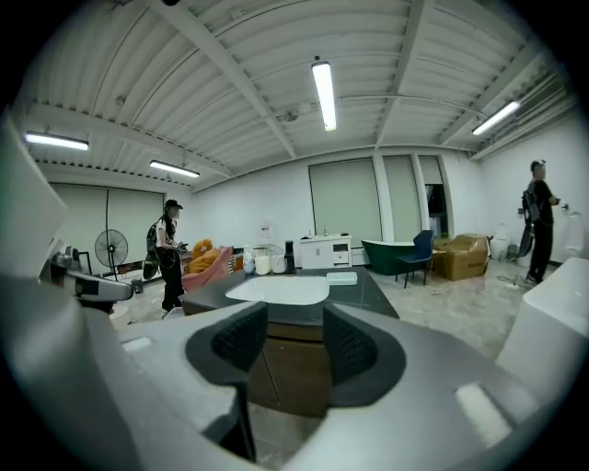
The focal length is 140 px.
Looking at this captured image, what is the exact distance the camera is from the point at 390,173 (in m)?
2.80

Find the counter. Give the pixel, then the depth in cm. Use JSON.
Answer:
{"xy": [368, 295], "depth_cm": 40.7}

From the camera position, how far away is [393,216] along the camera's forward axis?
284.2 cm

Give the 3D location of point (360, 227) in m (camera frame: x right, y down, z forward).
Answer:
(1.527, -0.193, 3.085)

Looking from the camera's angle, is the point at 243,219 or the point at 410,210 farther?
the point at 243,219

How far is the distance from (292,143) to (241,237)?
2.73m

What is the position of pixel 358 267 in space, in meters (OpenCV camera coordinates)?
(0.348, 0.173, 0.717)

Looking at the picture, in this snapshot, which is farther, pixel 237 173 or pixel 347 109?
pixel 237 173

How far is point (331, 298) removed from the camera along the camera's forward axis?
43.1cm

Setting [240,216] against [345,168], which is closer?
[345,168]

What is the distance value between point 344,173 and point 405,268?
8.093ft

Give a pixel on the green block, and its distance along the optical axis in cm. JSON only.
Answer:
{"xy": [342, 277], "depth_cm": 55.3}

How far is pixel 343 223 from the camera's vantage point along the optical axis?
125.26 inches

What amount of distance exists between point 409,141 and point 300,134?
257.3 centimetres

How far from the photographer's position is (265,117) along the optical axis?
166.6cm

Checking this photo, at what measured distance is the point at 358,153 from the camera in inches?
114.22

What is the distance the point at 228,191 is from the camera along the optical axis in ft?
12.54

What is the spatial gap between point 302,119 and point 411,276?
339.5 centimetres

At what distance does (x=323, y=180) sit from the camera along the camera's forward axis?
3259 mm
